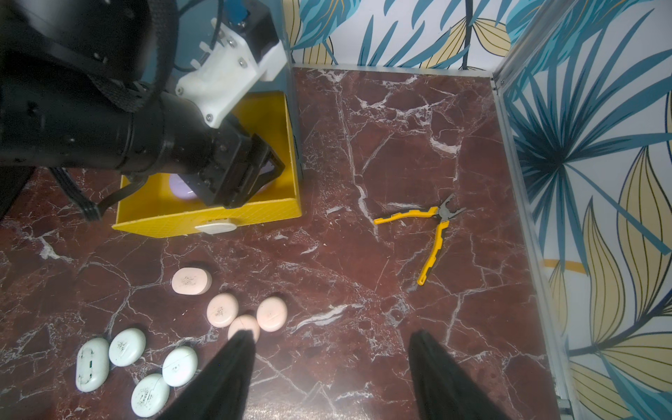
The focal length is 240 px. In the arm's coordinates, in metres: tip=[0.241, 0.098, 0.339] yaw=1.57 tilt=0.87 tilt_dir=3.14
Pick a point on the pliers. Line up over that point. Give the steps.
Pliers: at (437, 236)
Spot straight below the gripper: (330, 322)
Gap right in the image ~ 0.195 m
Gap up in the image ~ 0.136 m
Image right, in the arm's axes = (cos(yaw), sin(yaw)) = (cos(1.57), sin(1.57)) = (0.001, 1.000)
Image up, in the arm's axes = (-sin(yaw), cos(yaw)) = (-1.000, 0.001)
Move = gap right * image right + gap up * image up = 0.195 * (0.001, 1.000) + 0.136 * (-1.000, 0.001) = (-0.136, 0.195) m
Target = tip + move = (0.241, 0.098) + (-0.136, 0.195) = (0.105, 0.293) m
Length of the move = sqrt((-0.136)**2 + 0.195**2) = 0.238 m
Lined up before moving (within 0.02 m)? 0.238 >= 0.02, so no
